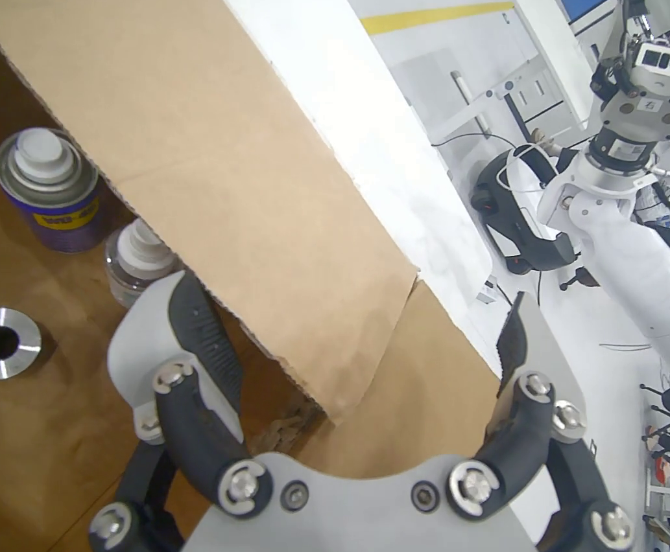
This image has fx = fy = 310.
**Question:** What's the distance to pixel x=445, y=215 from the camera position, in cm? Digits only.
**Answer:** 53.5

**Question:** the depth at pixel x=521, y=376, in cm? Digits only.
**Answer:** 8.1

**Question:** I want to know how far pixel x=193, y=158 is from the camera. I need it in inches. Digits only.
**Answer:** 5.4

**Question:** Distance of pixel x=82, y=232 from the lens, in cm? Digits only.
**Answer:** 20.1

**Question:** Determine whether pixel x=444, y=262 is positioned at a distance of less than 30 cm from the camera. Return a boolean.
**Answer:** false

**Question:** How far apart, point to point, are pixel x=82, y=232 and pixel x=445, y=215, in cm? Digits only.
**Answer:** 49.4

